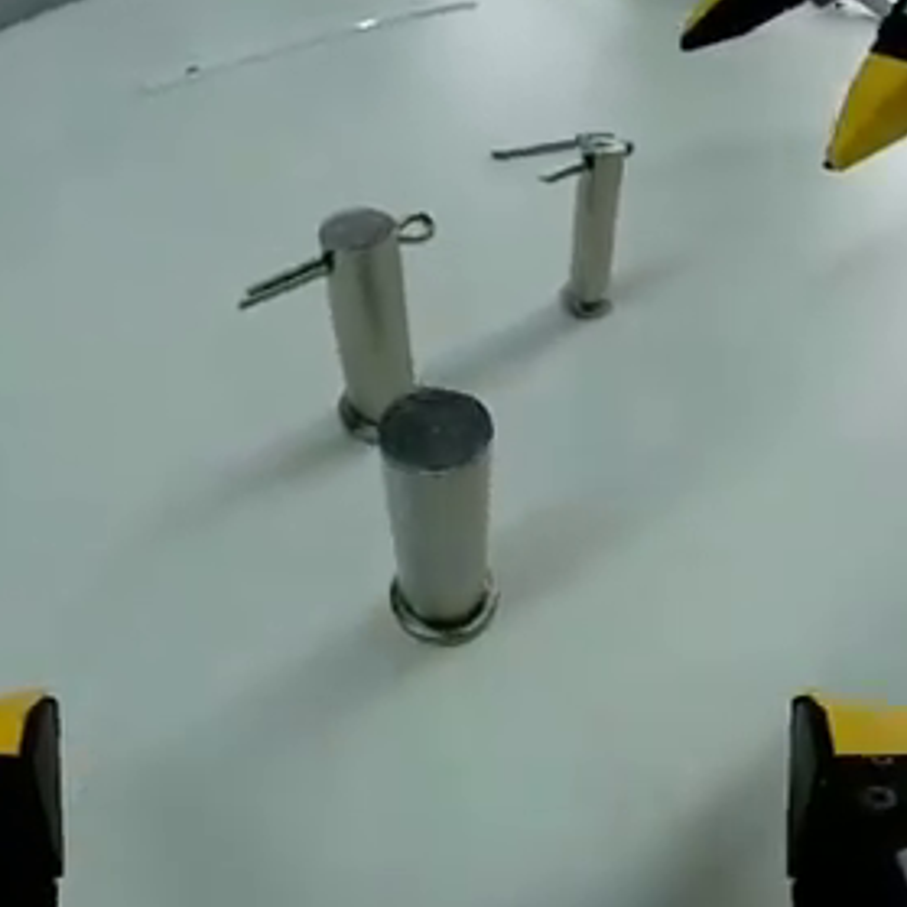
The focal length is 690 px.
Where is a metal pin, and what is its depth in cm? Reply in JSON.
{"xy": [437, 433], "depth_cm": 11.5}
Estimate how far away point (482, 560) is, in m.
0.140
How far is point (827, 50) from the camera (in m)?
0.476
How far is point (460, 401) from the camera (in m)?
0.120
